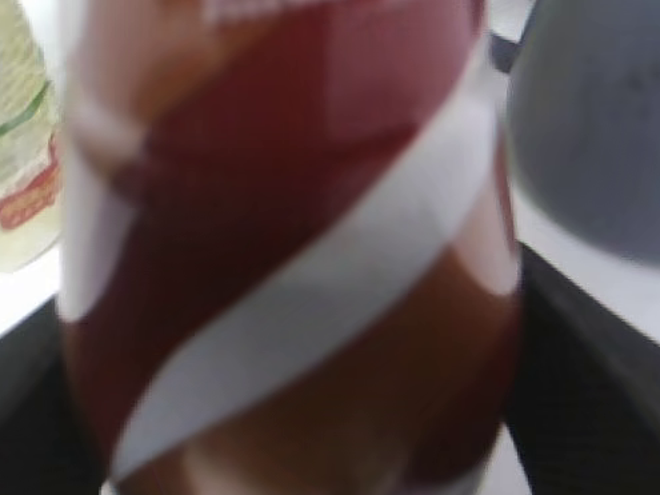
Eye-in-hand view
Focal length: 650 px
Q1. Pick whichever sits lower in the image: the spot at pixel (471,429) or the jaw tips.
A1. The spot at pixel (471,429) is lower in the image.

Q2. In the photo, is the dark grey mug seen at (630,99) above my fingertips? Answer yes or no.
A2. Yes.

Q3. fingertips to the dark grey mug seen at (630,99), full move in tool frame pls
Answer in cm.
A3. The gripper should go 6.6 cm to the right, 2.8 cm up and 3.0 cm forward.

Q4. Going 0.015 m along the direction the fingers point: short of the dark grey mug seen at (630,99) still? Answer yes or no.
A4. Yes.

